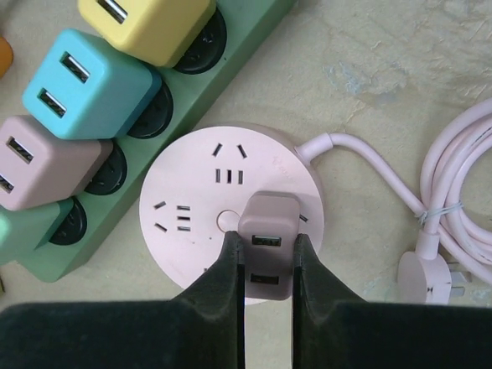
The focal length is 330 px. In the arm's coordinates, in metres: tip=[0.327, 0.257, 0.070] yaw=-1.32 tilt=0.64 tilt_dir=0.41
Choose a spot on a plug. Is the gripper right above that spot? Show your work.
Plug: at (88, 92)
Spot straight below the gripper: (284, 203)
Error right in the image ~ -0.070 m
Error up in the image ~ 0.064 m
Image right, in the arm's axes = (cos(yaw), sin(yaw)) = (cos(-1.32), sin(-1.32)) = (0.248, -0.969)
Image up, in the arm's axes = (-sin(yaw), cos(yaw)) = (0.969, 0.248)
Move = error right * image right + error up * image up = -0.070 * (0.248, -0.969) + 0.064 * (0.969, 0.248) = (0.045, 0.084) m
Goal = tip + move = (0.327, 0.257) + (0.045, 0.084) = (0.372, 0.341) m
Length of the move = sqrt(0.045**2 + 0.084**2) = 0.095 m
Lined up (within 0.02 m)? 0.095 >= 0.02, so no
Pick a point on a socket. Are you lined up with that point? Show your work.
Socket: at (202, 182)
Spot straight below the gripper: (284, 203)
Error right in the image ~ -0.043 m
Error up in the image ~ 0.019 m
Image right, in the arm's axes = (cos(yaw), sin(yaw)) = (cos(-1.32), sin(-1.32)) = (0.248, -0.969)
Image up, in the arm's axes = (-sin(yaw), cos(yaw)) = (0.969, 0.248)
Move = error right * image right + error up * image up = -0.043 * (0.248, -0.969) + 0.019 * (0.969, 0.248) = (0.008, 0.046) m
Goal = tip + move = (0.327, 0.257) + (0.008, 0.046) = (0.335, 0.303) m
Length of the move = sqrt(0.008**2 + 0.046**2) = 0.047 m
Lined up (within 0.02 m)? 0.047 >= 0.02, so no
